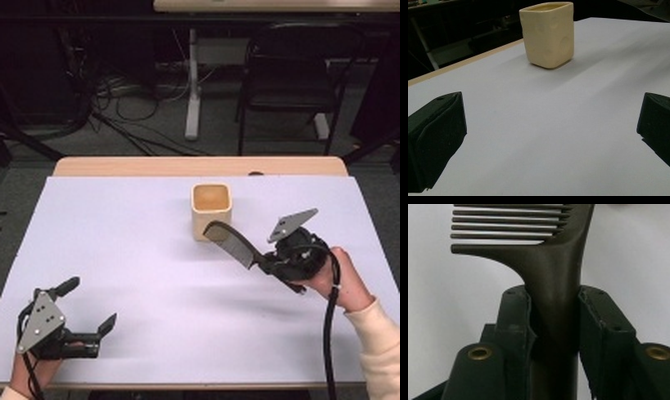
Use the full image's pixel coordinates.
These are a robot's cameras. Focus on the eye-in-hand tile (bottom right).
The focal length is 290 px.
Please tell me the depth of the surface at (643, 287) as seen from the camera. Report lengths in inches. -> ~8 in
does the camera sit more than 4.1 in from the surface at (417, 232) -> Yes
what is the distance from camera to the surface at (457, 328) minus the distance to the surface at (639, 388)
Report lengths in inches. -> ~5 in
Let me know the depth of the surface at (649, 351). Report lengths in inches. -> ~3 in
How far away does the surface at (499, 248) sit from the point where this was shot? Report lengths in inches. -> ~3 in
